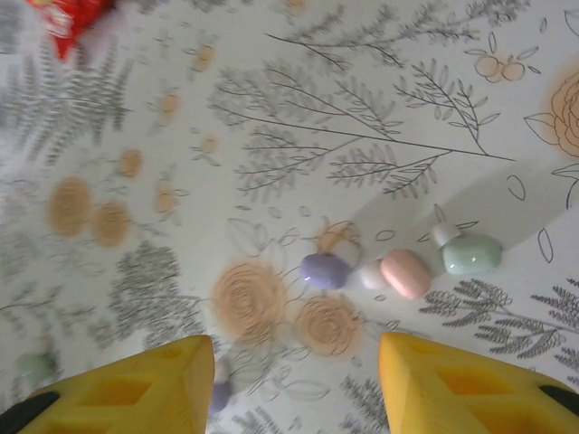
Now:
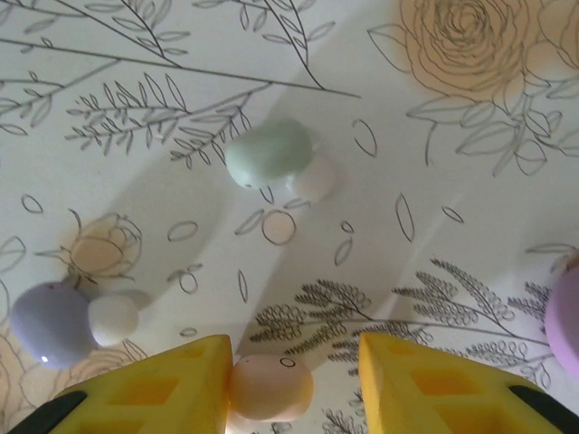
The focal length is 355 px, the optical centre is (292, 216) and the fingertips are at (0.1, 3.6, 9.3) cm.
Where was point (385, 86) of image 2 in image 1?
[536, 153]
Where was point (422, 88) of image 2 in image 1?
[567, 155]
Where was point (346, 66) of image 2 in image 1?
[506, 140]
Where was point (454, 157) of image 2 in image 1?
out of view
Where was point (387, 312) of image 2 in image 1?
[525, 311]
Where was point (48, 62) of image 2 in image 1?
[324, 138]
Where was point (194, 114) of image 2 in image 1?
[400, 167]
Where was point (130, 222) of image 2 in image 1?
[356, 227]
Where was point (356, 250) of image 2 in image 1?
[505, 262]
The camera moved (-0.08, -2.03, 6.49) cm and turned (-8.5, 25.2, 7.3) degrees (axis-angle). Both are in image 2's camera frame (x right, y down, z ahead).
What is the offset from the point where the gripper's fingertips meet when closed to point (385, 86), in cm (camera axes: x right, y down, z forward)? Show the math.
In image 1: (536, 153)
Lens distortion: too large to triangulate
Estimated depth: about 9.7 cm
Right of the camera = (x - centre x) * depth / focal length = (385 - 292) * 9.7 / 355 = 2.5 cm
Down from the camera = (y - centre y) * depth / focal length = (86 - 216) * 9.7 / 355 = -3.6 cm
From the fingertips = (right, down, depth) - fingertips = (2.5, -3.6, 9.7) - (0.1, 3.6, 9.3) = (2.4, -7.2, 0.4) cm
If I closed now, would that point be between the fingertips? no
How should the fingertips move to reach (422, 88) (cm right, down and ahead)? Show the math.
In image 1: (567, 155)
Lens distortion: small
Corrected for the turn = (567, 155) rotated by (8.5, -25.2, -7.3) degrees = (366, 95)
Disparity in x = 366 - 422 = -56 px
Pixels from centre = 366 - 292 = 74 px
Depth = (focal length * move right - pixels from centre * move ahead) / disparity = (355 * (-0.08) - 74 * 6.49) / (-56) = (-28.4 - 480.26) / (-56) = -508.66 / (-56) = 9.1 cm
Right of the camera = (x - centre x) * depth / focal length = (422 - 292) * 9.1 / 355 = 3.3 cm
Down from the camera = (y - centre y) * depth / focal length = (88 - 216) * 9.1 / 355 = -3.3 cm
From the fingertips = (right, down, depth) - fingertips = (3.3, -3.3, 9.1) - (0.1, 3.6, 9.3) = (3.2, -6.9, -0.2) cm
If I closed now, would that point be between the fingertips? no
